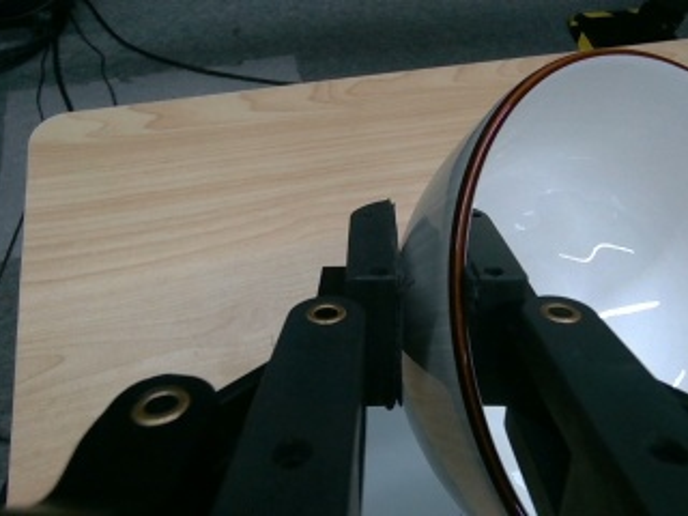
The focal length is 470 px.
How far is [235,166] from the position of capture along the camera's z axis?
13.43 inches

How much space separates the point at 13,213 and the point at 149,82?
1.551 feet

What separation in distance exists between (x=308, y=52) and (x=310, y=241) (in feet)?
4.058

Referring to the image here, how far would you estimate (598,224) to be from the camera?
164 millimetres

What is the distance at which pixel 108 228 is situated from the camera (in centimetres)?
31.3

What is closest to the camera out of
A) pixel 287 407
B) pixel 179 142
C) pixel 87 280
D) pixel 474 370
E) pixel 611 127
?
pixel 287 407

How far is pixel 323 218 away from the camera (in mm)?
323

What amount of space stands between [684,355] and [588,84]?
105mm

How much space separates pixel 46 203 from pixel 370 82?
251 mm

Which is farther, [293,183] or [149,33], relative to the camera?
[149,33]

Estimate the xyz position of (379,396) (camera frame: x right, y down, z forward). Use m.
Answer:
(0.007, 0.026, 0.087)

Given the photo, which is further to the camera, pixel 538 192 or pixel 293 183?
pixel 293 183

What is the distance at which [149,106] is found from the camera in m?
0.364

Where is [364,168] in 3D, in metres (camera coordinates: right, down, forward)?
(0.016, -0.066, 0.344)

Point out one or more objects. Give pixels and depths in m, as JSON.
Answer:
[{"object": "bowl", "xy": [641, 248], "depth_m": 0.164}]

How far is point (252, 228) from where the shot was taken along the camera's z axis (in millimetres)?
316

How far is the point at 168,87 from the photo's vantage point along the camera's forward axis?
4.315ft

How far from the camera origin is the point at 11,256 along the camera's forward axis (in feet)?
3.771
